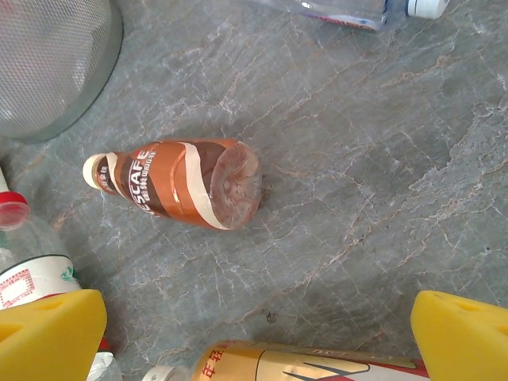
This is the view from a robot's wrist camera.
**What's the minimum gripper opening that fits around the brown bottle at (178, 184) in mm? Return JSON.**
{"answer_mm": 52}

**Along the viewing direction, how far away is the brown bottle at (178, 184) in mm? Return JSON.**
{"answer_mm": 185}

